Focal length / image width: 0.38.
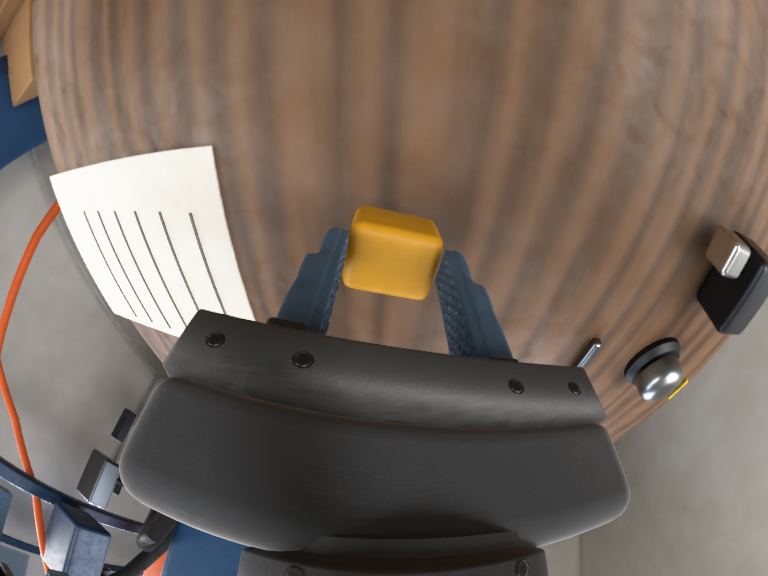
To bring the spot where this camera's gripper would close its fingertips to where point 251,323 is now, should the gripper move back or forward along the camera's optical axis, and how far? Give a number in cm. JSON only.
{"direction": "back", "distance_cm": 8.8}

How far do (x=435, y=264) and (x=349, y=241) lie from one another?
0.153 ft

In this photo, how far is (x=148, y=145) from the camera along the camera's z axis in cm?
17.8

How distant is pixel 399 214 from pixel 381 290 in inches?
1.83

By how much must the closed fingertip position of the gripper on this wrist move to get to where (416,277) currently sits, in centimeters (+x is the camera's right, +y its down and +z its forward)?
(1.2, 1.1, 0.5)

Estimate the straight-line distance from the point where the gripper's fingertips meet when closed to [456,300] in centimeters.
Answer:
4.7

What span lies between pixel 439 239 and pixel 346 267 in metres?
0.051

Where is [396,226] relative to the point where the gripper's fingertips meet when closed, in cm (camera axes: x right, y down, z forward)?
(0.1, -1.5, -0.3)

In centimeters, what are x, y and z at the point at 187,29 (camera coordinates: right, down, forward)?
(-13.9, -18.3, 11.5)

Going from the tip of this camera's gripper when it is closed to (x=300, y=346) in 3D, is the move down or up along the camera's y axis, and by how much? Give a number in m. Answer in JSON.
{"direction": "down", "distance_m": 0.030}

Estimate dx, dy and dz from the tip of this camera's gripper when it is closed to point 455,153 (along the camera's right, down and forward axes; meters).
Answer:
(0.039, -0.067, 0.014)

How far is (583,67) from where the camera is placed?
0.110 metres

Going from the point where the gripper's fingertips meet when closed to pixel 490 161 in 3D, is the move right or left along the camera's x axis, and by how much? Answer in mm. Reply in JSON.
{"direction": "right", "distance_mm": 62}

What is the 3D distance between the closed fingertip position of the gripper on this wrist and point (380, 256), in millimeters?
7

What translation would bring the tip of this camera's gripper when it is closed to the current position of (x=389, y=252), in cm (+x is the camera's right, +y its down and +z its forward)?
(-0.2, -0.1, -0.3)

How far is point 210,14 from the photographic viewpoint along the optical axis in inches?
4.31

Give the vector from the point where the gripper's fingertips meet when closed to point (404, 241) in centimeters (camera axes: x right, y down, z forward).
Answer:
(0.5, -0.7, -0.6)

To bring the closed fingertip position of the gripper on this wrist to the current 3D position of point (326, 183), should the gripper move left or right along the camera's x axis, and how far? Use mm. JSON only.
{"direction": "left", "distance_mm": 45}

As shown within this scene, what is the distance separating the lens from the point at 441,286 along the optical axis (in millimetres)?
145

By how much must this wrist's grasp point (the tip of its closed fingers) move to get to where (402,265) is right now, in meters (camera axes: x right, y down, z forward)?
(0.004, 0.005, 0.001)
